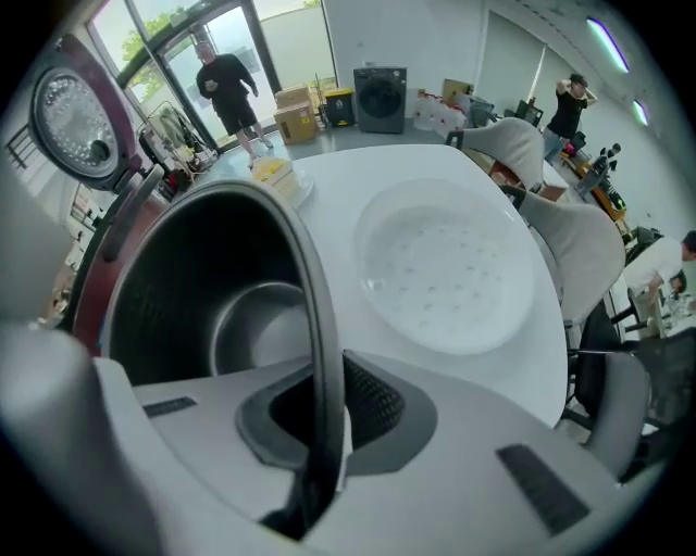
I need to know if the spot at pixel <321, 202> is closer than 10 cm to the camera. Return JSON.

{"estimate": false}

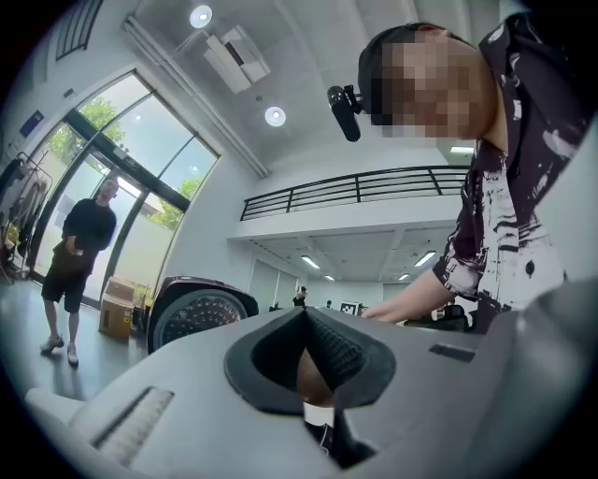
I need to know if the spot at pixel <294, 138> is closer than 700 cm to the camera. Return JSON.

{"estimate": true}

